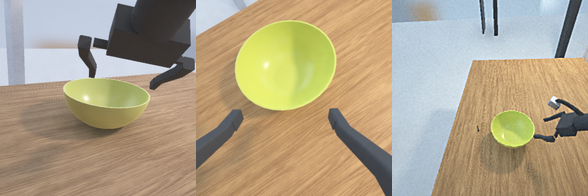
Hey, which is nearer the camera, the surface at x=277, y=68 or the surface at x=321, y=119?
The surface at x=321, y=119.
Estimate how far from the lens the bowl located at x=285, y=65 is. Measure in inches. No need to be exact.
11 in.
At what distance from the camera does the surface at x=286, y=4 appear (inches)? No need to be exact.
14 in.
